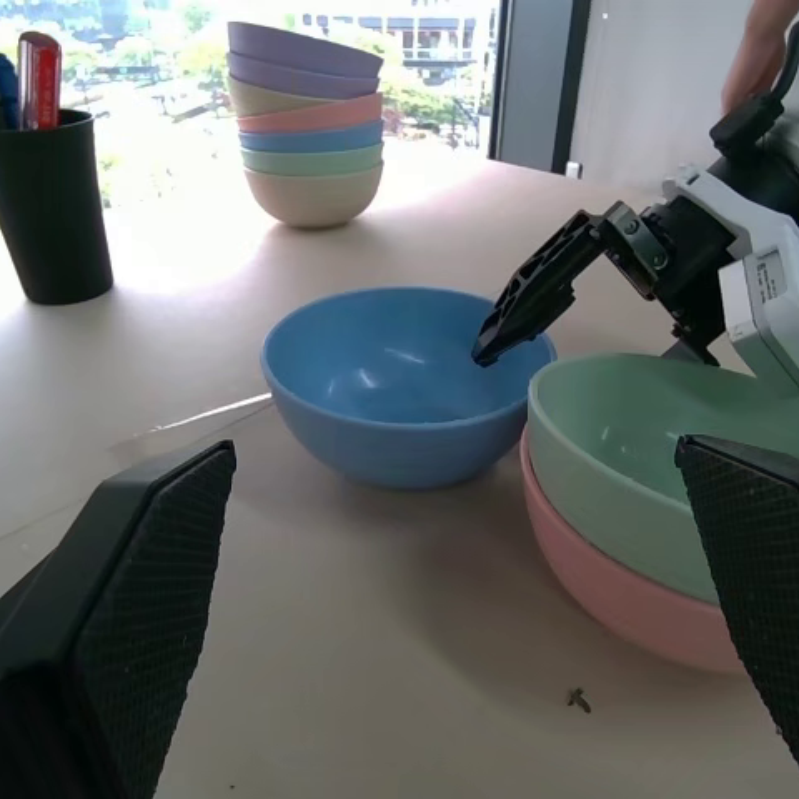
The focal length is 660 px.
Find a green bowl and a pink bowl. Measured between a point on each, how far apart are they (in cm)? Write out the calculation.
Green bowl: pixel (295, 165), depth ≈ 54.2 cm
Pink bowl: pixel (352, 112), depth ≈ 52.6 cm
Difference across the image ≈ 6.1 cm
Depth difference = 54.2 - 52.6 = 1.6 cm
Total distance = √(difference across the image² + depth difference²) = √(6.1² + 1.6²) = 6.3 cm
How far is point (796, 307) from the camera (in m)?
0.197
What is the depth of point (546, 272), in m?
0.274
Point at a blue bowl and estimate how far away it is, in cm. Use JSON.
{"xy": [382, 392], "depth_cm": 34.7}
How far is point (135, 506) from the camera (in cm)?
7.3
